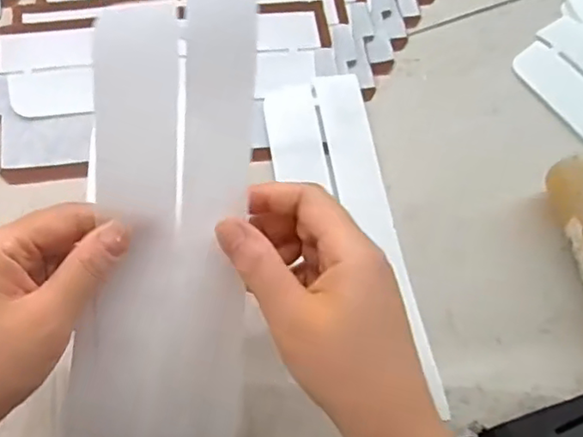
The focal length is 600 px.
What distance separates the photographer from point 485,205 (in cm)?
42.0

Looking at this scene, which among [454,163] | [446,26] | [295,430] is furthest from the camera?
[446,26]

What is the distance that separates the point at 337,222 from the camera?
267 mm

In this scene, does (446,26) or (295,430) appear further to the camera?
(446,26)

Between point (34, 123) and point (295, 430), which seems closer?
point (295, 430)

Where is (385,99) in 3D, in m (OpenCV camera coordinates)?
(0.063, -0.085, 0.443)

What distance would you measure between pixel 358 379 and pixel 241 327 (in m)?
0.063

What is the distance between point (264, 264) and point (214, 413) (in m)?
0.084

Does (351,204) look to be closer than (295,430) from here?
No

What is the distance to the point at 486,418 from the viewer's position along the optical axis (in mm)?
363

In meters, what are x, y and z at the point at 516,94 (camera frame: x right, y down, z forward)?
(0.155, -0.089, 0.467)

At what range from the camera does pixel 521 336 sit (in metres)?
0.385

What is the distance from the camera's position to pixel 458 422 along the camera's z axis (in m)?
0.360

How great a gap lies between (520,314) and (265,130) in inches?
7.49

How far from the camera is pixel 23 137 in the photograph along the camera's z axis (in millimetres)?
379

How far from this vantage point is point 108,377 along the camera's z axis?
264 mm

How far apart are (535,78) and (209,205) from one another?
309mm

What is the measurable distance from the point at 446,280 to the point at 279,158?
5.03 inches

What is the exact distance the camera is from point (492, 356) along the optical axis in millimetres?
379

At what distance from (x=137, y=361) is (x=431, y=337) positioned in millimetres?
187

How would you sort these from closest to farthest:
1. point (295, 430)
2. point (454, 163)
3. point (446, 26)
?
point (295, 430), point (454, 163), point (446, 26)

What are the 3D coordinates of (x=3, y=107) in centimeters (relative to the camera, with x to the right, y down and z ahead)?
(-19.9, -7.6, 38.2)

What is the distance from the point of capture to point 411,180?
420 millimetres
